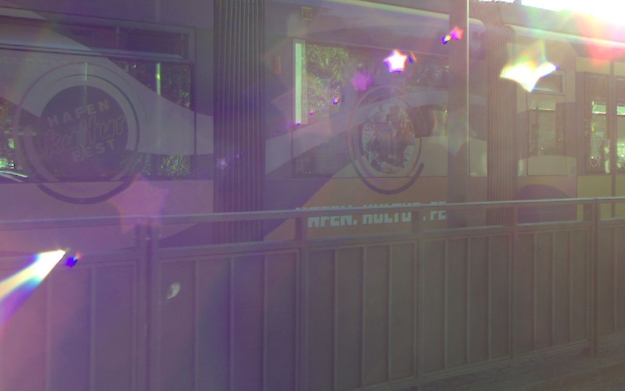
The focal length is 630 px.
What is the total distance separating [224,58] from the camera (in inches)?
216

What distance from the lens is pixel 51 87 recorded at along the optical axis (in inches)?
183

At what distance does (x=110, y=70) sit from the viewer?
479cm

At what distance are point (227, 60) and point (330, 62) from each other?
3413 millimetres

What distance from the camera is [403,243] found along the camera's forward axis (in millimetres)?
6684

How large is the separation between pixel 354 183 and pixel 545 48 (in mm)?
3336

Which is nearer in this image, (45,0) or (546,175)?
(45,0)

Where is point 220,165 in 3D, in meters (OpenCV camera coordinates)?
(-0.83, -0.26, 5.60)

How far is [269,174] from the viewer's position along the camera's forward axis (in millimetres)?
5752

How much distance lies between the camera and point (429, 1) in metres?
7.06

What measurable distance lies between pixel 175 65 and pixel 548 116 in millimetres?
4907

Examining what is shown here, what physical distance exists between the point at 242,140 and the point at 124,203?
3.87ft

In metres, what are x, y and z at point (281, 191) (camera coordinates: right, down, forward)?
(-0.29, -0.04, 5.87)

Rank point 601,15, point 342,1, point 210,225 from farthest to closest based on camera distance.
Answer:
point 601,15 > point 342,1 > point 210,225

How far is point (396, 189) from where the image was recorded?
262 inches

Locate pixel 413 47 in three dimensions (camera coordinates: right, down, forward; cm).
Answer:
(108, -153, 682)

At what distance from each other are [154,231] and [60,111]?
47.2 inches

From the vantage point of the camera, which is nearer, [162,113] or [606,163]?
[162,113]

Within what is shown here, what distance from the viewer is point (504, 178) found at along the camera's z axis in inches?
300

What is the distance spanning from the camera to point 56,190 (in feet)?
15.4

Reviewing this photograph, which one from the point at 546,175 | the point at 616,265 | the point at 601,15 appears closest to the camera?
the point at 616,265

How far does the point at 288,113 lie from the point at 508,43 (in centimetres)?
324

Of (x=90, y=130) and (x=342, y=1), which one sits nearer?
(x=90, y=130)
